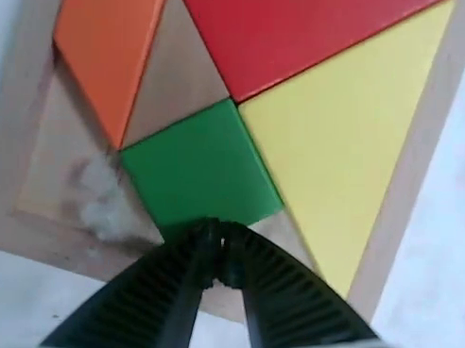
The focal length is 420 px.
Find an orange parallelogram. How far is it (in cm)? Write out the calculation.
Pixel: (111, 32)
Opposite edges: (55, 24), (149, 49)
Size in the image = √((149 - 55)² + (49 - 24)²) = 97 px
Real size ≈ 2.4 cm
Distance = focal length × real size / size in the image = 420 × 2.4 / 97 = 10.4 cm
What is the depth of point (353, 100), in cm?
11.7
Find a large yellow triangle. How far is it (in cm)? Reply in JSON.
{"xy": [352, 141], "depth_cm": 11.9}
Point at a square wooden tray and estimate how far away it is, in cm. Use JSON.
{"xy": [16, 103], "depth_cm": 11.3}
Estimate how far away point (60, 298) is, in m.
0.13
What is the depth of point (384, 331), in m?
0.14
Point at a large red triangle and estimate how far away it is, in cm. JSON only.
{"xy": [284, 8], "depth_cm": 11.2}
